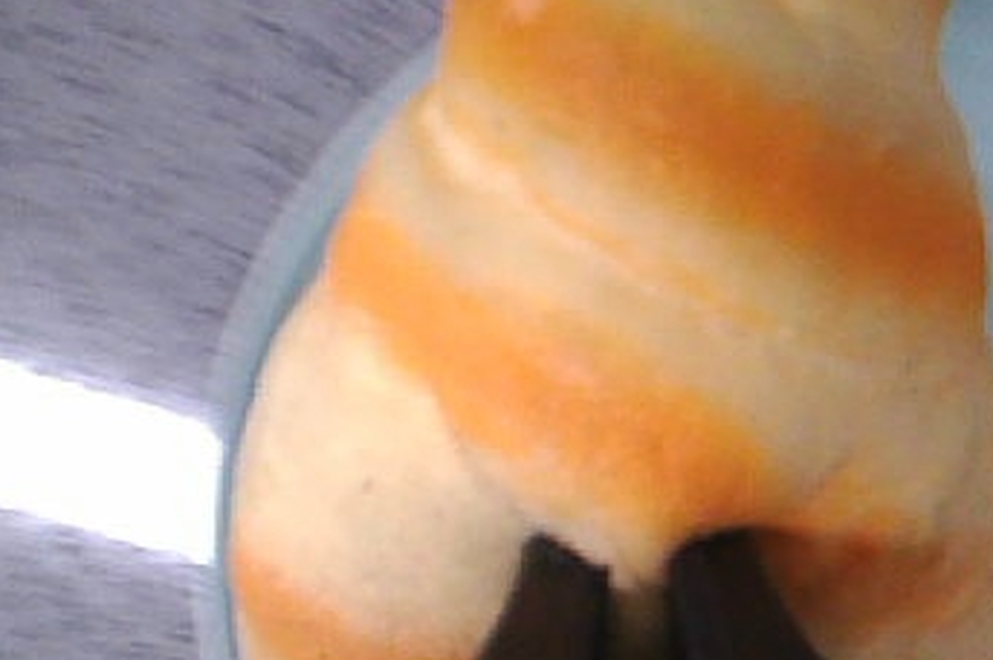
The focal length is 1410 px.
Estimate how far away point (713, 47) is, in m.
0.108
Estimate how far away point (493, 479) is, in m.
0.107
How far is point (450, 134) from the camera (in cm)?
11.1
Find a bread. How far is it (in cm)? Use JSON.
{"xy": [649, 293], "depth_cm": 10.5}
